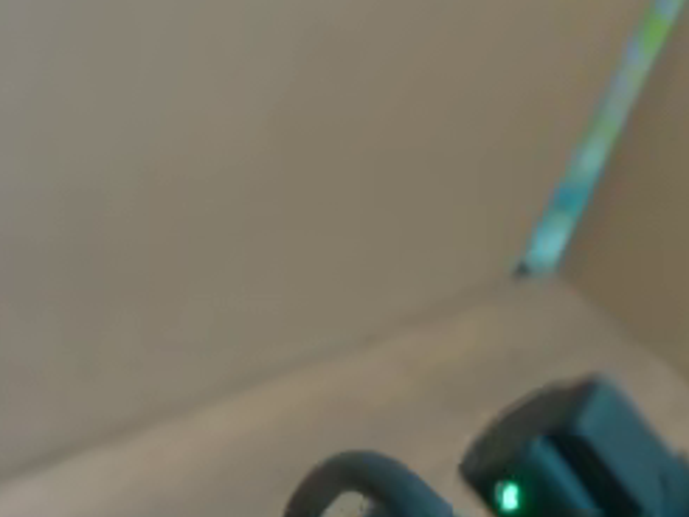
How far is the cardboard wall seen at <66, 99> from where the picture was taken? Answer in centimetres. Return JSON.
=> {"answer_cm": 60}
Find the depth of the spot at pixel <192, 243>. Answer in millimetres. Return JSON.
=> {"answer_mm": 741}
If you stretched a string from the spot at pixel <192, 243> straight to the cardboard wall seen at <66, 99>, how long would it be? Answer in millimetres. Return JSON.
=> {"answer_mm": 175}
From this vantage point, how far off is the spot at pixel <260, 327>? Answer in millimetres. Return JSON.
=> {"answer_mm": 865}
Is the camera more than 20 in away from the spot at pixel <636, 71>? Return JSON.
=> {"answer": true}
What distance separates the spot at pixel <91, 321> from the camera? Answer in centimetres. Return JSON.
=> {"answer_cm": 72}
